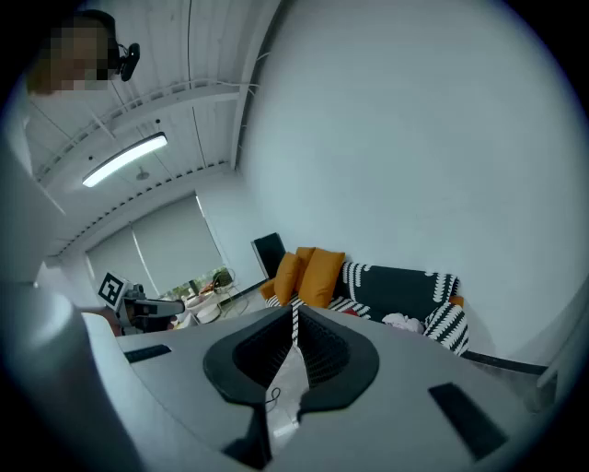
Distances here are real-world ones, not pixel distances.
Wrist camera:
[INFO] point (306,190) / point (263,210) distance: 1.3 meters.
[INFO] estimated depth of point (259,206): 2.5 meters.
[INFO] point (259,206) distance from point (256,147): 1.0 meters.
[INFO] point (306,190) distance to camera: 1.2 meters.
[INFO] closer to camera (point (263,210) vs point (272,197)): Point (272,197).
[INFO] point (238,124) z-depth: 1.6 meters.
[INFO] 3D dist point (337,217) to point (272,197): 1.1 meters.
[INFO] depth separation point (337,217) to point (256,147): 0.7 meters.
